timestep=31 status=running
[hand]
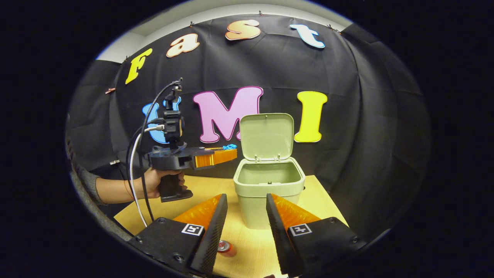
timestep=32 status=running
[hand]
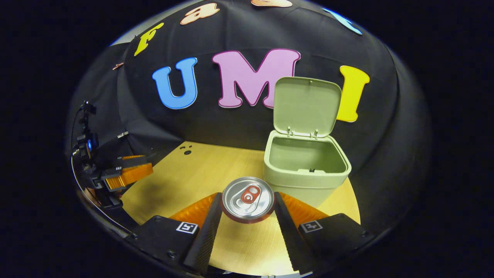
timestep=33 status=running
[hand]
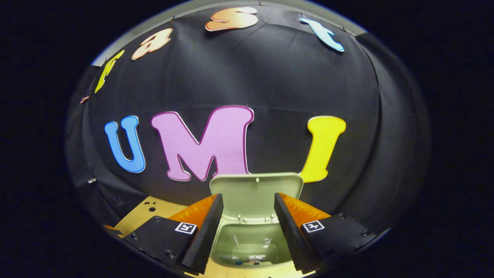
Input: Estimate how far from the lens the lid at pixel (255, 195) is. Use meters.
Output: 0.238 m
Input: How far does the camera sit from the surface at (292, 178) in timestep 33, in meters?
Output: 0.217 m
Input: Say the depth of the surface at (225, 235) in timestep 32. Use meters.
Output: 0.289 m
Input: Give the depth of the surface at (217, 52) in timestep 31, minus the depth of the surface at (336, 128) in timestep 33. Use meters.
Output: 0.120 m
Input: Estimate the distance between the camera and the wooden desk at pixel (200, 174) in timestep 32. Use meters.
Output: 0.584 m
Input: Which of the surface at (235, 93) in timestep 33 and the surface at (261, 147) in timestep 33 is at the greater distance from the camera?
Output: the surface at (261, 147) in timestep 33
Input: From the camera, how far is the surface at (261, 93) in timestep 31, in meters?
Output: 0.534 m
